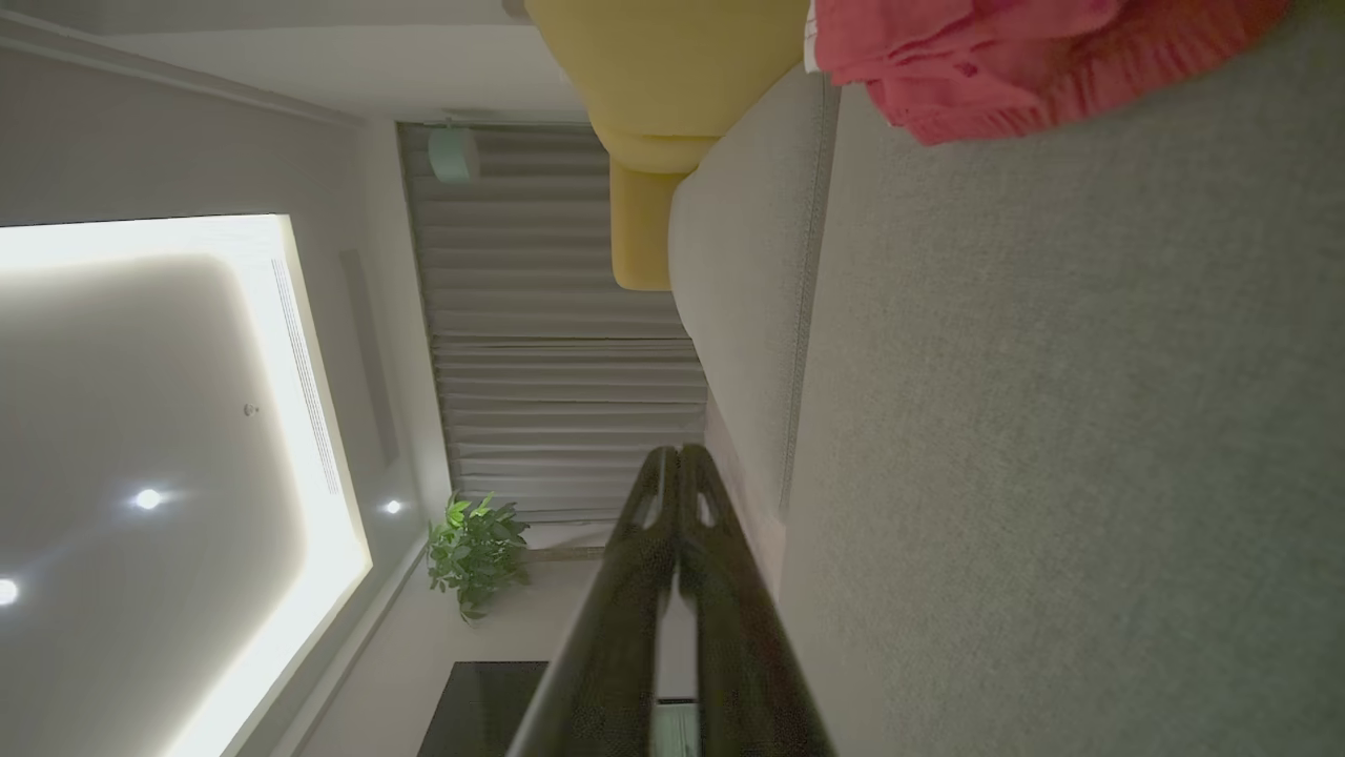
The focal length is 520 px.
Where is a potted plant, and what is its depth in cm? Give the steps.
Pixel: (476, 553)
Edges: (476, 503), (476, 619)
Span in pixels = 619 - 503 = 116 px
Real span: about 75.0 cm
Distance from the camera = focal length * real span / span in pixels = 520 * 75.0 / 116 = 336.2 cm
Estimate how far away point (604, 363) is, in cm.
387.0
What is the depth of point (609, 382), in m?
3.929
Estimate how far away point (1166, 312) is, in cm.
11.5
